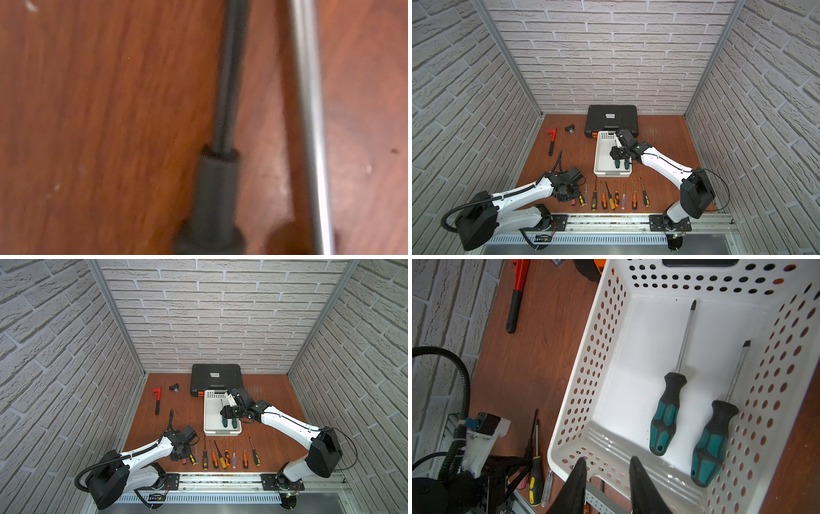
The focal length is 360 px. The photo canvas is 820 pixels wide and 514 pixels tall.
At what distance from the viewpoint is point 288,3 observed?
2.65 inches

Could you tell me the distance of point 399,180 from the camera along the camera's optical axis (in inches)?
3.39

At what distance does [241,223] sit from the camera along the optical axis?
0.088 meters

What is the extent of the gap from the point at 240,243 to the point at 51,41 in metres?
0.056

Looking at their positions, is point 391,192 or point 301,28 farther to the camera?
point 391,192

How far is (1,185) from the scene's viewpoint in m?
0.079

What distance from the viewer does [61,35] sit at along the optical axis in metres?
0.066

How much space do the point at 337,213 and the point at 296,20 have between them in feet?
0.154

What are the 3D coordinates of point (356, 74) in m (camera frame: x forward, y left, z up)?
(0.075, -0.031, 0.010)

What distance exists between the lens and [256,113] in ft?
0.251

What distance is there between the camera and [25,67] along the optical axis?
0.224 feet

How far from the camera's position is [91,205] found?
0.083m

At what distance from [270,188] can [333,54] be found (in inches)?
1.23

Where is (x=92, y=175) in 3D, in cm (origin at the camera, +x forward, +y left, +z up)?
(7.9, 2.5, -1.0)

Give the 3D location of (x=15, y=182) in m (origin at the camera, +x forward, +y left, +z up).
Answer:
(0.078, 0.042, -0.011)

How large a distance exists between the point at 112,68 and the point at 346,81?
4.8cm

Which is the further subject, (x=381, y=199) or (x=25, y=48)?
(x=381, y=199)

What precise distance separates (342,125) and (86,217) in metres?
0.061

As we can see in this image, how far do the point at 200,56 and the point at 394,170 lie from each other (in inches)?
2.05

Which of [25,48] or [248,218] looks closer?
[25,48]

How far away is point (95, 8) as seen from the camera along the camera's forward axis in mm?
65
